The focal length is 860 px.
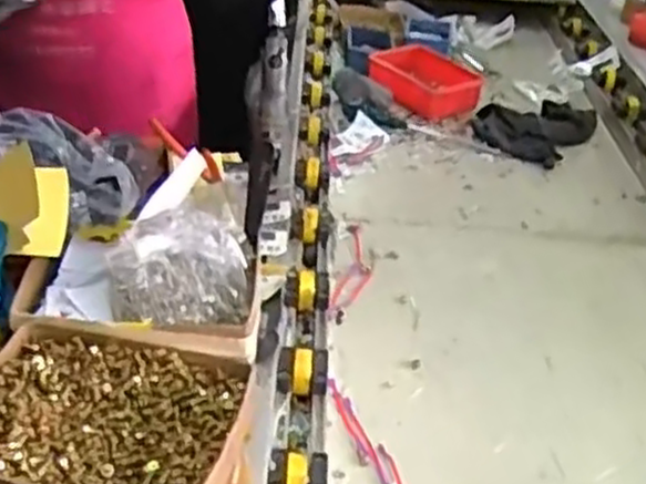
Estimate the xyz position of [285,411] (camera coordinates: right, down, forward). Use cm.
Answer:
(-3.7, 16.7, 83.8)

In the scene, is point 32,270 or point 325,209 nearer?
point 32,270

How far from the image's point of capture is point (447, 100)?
5.170ft

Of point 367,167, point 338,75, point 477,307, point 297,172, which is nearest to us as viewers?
point 477,307

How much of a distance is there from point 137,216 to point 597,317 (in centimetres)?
56.3

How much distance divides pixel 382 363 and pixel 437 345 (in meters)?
0.072

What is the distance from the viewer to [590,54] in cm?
174.5

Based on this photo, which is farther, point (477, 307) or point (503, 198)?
point (503, 198)

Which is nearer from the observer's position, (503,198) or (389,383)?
(389,383)

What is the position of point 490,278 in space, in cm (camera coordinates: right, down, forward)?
(21.7, 4.9, 112.4)

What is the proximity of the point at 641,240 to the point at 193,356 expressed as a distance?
760 mm

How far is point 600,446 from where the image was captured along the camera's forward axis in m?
0.867

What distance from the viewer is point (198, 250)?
833 millimetres

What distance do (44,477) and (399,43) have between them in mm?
1336

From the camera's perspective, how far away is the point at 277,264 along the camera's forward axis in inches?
38.85

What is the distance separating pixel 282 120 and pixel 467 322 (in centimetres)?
38.4

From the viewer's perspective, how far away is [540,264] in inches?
45.96

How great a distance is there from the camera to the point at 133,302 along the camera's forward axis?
78.3 centimetres

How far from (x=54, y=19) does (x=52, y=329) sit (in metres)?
0.714

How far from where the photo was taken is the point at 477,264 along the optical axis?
3.767 feet

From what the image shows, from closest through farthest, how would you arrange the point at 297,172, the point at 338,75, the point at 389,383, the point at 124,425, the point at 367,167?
the point at 124,425 < the point at 389,383 < the point at 297,172 < the point at 367,167 < the point at 338,75

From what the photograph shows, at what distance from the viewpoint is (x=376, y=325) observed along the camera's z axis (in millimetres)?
1031

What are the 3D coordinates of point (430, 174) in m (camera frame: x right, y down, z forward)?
(0.171, -0.107, 1.380)
